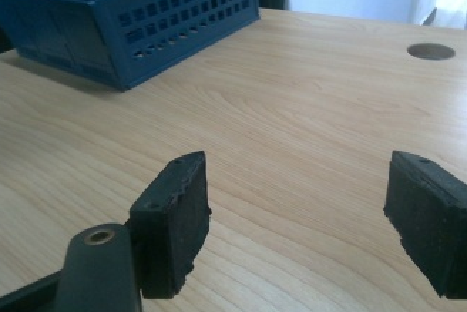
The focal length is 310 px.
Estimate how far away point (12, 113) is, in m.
0.32
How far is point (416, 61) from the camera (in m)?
0.33
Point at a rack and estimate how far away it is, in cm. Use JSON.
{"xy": [134, 27], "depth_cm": 32.1}
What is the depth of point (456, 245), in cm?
6.7
